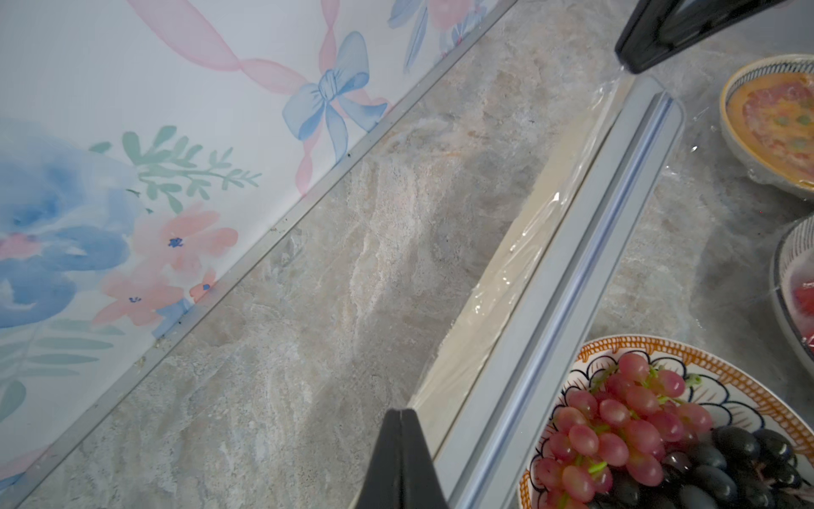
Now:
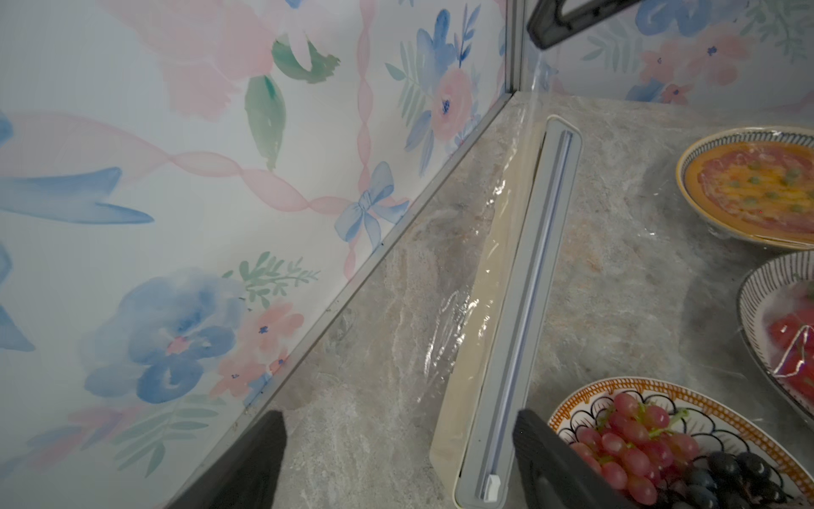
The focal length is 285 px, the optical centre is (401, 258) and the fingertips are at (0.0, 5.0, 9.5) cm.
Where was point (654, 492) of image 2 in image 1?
[659, 472]
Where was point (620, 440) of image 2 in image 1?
[623, 408]
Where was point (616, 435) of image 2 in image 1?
[618, 402]
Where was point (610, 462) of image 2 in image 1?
[608, 434]
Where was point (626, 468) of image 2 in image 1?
[628, 442]
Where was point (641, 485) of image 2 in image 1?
[644, 462]
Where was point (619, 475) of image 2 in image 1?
[619, 450]
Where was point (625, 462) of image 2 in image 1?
[629, 435]
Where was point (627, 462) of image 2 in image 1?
[632, 435]
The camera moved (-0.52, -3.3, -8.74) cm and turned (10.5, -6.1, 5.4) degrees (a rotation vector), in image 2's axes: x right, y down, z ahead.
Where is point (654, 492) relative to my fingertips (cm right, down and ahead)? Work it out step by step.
In image 1: (659, 472)
Lens distortion: small
Without the rotation = (659, 472) rotated by (-10.5, 6.1, -5.4) degrees = (809, 569)
Disparity in x = 809 − 654 = 155 px
Pixels from centre = 809 − 401 = 408 px
Depth = (focal length × move right − pixels from centre × move ahead) ÷ disparity = (285 × (-0.52) − 408 × (-8.74)) ÷ 155 = (-148.2 − (-3565.92)) ÷ 155 = 3417.72 ÷ 155 = 22.0 cm
Right of the camera ≈ 19.7 cm
Down from the camera ≈ 16.9 cm
From the fingertips = (right, down, depth) − fingertips = (19.7, 16.9, 22.0) − (0.0, 5.0, 9.5) = (19.7, 11.9, 12.5) cm
Between the fingers? no
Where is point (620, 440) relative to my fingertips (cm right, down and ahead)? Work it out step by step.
In image 1: (623, 408)
Lens distortion: small
Without the rotation = (623, 408) rotated by (-10.5, 6.1, -5.4) degrees = (730, 475)
Disparity in x = 730 − 620 = 110 px
Pixels from centre = 730 − 401 = 329 px
Depth = (focal length × move right − pixels from centre × move ahead) ÷ disparity = (285 × (-0.52) − 329 × (-8.74)) ÷ 110 = (-148.2 − (-2875.46)) ÷ 110 = 2727.26 ÷ 110 = 24.8 cm
Right of the camera ≈ 19.1 cm
Down from the camera ≈ 14.8 cm
From the fingertips = (right, down, depth) − fingertips = (19.1, 14.8, 24.8) − (0.0, 5.0, 9.5) = (19.1, 9.8, 15.3) cm
Between the fingers? no
